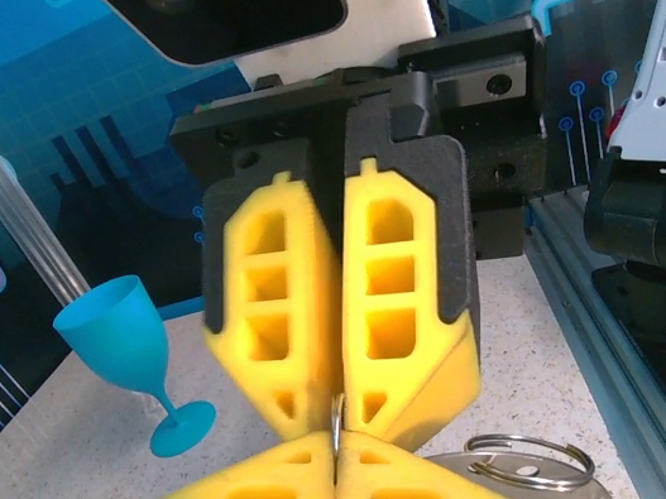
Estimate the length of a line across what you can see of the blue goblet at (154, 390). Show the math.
True size ≈ 18.3 cm
Opposite edges: (88, 291), (192, 446)
Size in the image = √((192 - 88)² + (446 - 291)²) = 187 px
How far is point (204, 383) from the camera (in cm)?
57.2
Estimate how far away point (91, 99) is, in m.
0.67
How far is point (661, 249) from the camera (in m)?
0.31
